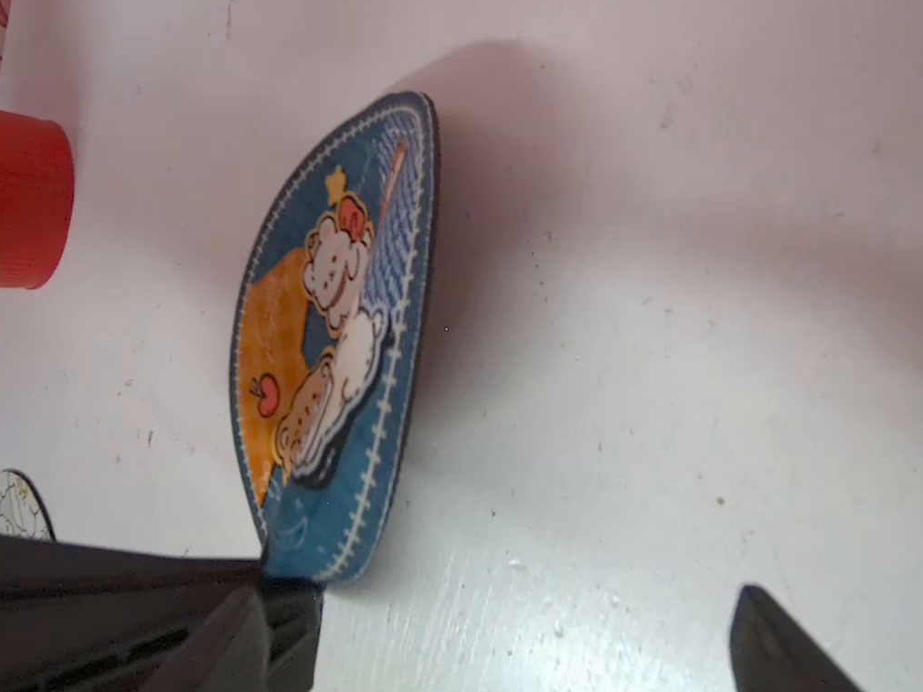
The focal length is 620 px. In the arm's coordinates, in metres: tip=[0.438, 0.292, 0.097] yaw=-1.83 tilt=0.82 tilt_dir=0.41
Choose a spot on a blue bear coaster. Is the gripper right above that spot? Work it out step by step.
Blue bear coaster: at (291, 322)
Going straight down, the gripper lands at: (677, 522)
Offset right in the picture ≈ -0.120 m
Offset up in the picture ≈ 0.050 m
Picture right, in the arm's axes = (cos(yaw), sin(yaw)) = (cos(-1.83), sin(-1.83)) = (-0.256, -0.967)
Picture up, in the arm's axes = (-sin(yaw), cos(yaw)) = (0.967, -0.256)
Move = offset right · picture right + offset up · picture up = -0.120 · (-0.256, -0.967) + 0.050 · (0.967, -0.256) = (0.079, 0.103) m
Target = tip + move = (0.438, 0.292) + (0.079, 0.103) = (0.517, 0.395) m
Length of the move = √(0.079² + 0.103²) = 0.130 m
Lined up (within 0.02 m)? 0.130 ≥ 0.02, so no
